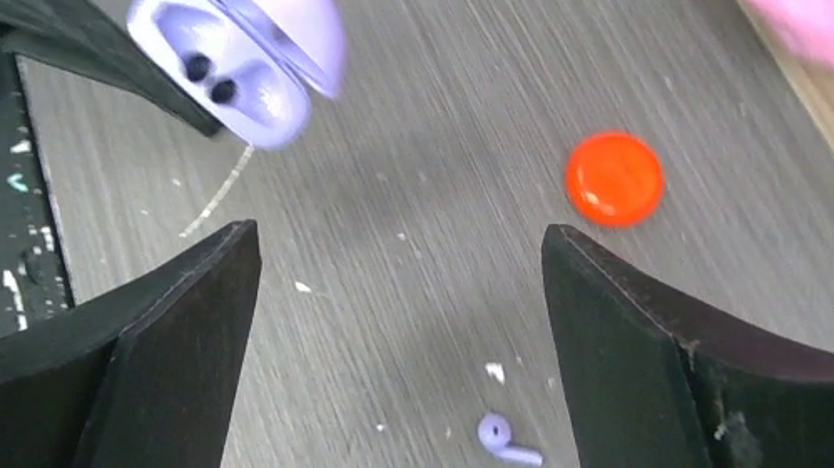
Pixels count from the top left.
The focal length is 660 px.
[request] Is the lilac charging case at pixel (259, 15) closer to the image's right edge than to its left edge?
[reply] no
[request] If you cut the picture in two and binned the half with the lilac charging case at pixel (259, 15), which half, left or right, did you bin?
[reply] left
[request] Should someone who says the earbud at pixel (493, 430) appears right of the gripper in the wrist camera view be corrected?
[reply] no
[request] Gripper yanks the earbud at pixel (493, 430) sideways, camera view: which way does it go, right or left?
[reply] left
